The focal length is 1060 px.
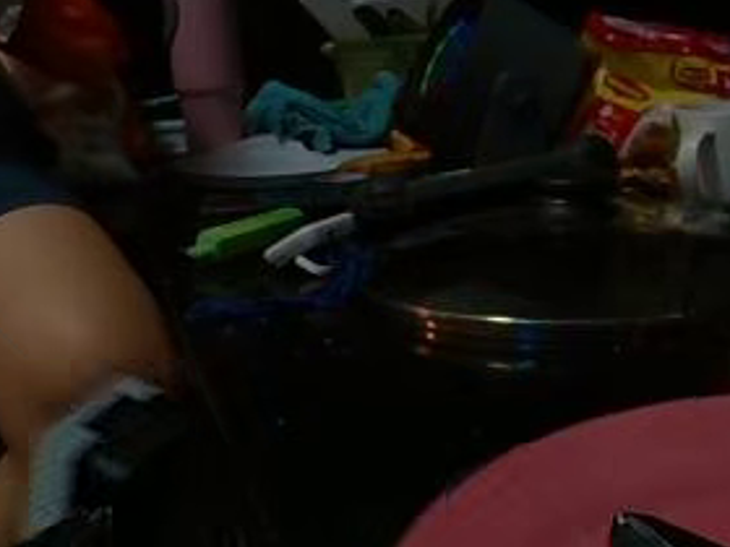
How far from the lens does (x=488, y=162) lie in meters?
0.851

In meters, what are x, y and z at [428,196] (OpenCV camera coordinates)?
(0.045, -0.055, 0.771)

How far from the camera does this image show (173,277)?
2.466 feet

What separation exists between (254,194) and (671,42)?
1.248ft

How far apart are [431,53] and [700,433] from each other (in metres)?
0.614

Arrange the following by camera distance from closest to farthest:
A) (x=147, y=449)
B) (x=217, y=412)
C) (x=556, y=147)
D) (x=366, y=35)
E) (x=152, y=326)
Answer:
(x=147, y=449) → (x=217, y=412) → (x=152, y=326) → (x=556, y=147) → (x=366, y=35)

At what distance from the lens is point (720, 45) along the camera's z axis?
830mm

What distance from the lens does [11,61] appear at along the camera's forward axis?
3.481 ft

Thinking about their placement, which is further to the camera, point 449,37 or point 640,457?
point 449,37

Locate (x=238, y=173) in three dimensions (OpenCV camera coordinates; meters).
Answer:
(-0.122, -0.096, 1.015)

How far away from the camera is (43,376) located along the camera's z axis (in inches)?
25.18

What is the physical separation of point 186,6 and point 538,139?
1.447ft

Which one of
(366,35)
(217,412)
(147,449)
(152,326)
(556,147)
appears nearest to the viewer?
(147,449)

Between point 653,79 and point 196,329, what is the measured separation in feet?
1.389

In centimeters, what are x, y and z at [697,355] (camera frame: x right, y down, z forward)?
(16.2, 4.1, 52.8)

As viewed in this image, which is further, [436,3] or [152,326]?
[436,3]

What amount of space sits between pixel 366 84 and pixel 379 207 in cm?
41.0

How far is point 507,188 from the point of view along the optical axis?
0.776 m

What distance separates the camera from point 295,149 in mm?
1054

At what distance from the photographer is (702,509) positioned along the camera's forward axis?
31.3 cm

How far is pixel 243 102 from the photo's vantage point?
1.168 m

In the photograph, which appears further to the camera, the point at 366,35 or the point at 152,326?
the point at 366,35

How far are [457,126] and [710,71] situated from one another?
191 millimetres
